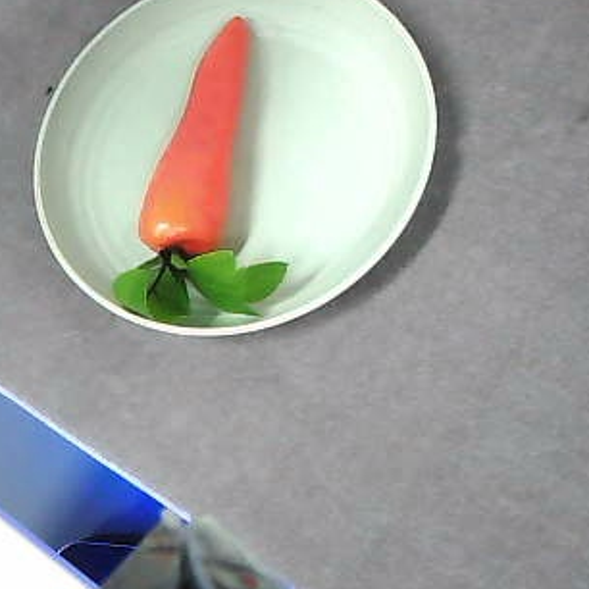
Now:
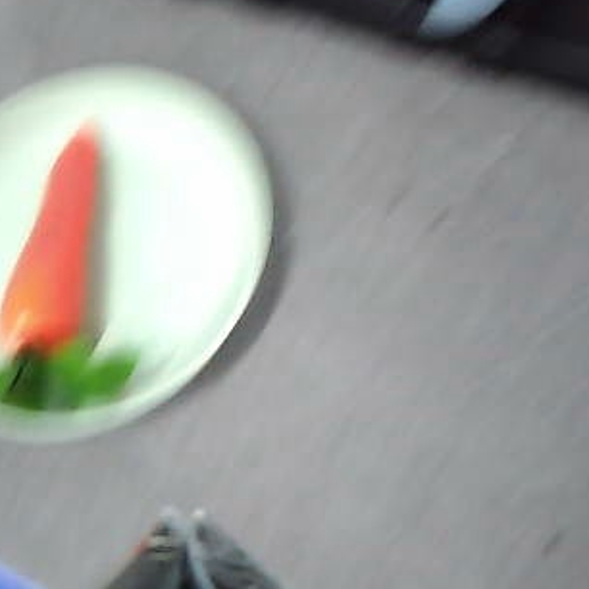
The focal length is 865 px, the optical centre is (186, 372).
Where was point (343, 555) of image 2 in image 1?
[497, 494]
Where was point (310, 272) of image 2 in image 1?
[481, 189]
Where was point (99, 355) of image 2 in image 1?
[243, 261]
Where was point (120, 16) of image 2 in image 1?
out of view
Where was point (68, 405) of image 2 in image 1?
[208, 314]
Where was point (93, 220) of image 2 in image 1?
[243, 120]
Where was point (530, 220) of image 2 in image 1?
out of view
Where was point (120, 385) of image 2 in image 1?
[264, 297]
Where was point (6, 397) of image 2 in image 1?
[146, 301]
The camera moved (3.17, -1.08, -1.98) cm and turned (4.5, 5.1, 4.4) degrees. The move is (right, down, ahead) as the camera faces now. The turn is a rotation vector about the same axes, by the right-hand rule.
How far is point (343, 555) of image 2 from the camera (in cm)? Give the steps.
Same point in image 1: (497, 494)
Lens distortion: small
Without the rotation = (497, 494) rotated by (-4.5, -5.1, -4.4) degrees = (427, 539)
Shift in x = 427 - 343 = 84 px
Pixels from centre = 427 - 186 = 241 px
Depth = (focal length * move right - pixels from centre * move ahead) / shift = (865 * 3.17 - 241 * (-1.98)) / 84 = (2742.05 - (-477.18)) / 84 = 3219.23 / 84 = 38.3 cm
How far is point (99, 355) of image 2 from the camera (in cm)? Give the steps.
Same point in image 1: (243, 261)
Lens distortion: small
Without the rotation = (243, 261) rotated by (-4.5, -5.1, -4.4) degrees = (160, 329)
Shift in x = 160 - 99 = 61 px
Pixels from centre = 160 - 186 = -26 px
Depth = (focal length * move right - pixels from centre * move ahead) / shift = (865 * 3.17 - (-26) * (-1.98)) / 61 = (2742.05 - 51.48) / 61 = 2690.57 / 61 = 44.1 cm
